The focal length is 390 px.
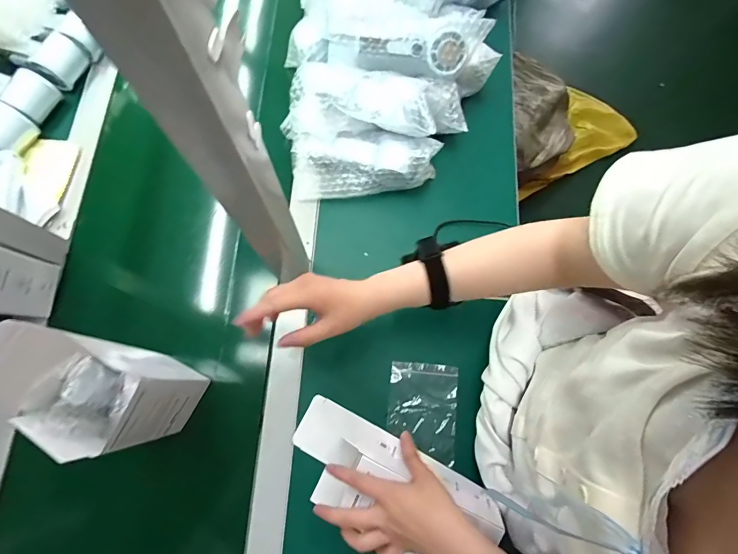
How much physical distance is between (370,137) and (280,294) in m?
0.30

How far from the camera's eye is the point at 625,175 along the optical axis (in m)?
0.28

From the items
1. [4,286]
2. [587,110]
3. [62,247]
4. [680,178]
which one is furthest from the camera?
[587,110]

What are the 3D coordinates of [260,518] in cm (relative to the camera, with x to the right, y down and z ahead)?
(-13.8, 30.7, 50.0)

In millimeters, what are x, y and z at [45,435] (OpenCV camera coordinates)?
(-266, 130, 323)

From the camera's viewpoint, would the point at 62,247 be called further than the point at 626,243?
Yes

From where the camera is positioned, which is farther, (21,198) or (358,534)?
(21,198)

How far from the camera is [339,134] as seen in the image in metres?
0.56

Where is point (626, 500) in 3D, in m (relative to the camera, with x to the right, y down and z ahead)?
(0.146, 0.127, 0.223)

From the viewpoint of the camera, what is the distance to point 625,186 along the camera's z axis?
271 mm

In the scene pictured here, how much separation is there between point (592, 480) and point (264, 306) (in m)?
0.28

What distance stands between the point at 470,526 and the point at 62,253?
1.999 feet

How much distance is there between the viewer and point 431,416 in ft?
1.67

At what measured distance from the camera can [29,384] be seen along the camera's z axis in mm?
327

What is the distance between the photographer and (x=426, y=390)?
519 mm

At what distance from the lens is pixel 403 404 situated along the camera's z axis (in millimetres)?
515

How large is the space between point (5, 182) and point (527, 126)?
1153 millimetres

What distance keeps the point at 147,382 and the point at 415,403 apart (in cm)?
31.2

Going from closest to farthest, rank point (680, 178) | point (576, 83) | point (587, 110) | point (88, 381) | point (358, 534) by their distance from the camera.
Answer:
1. point (680, 178)
2. point (88, 381)
3. point (358, 534)
4. point (587, 110)
5. point (576, 83)

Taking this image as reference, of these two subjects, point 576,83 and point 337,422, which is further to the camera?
point 576,83

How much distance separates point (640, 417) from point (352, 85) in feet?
1.63

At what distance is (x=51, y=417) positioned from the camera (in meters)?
0.34

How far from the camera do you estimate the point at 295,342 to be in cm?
38.2
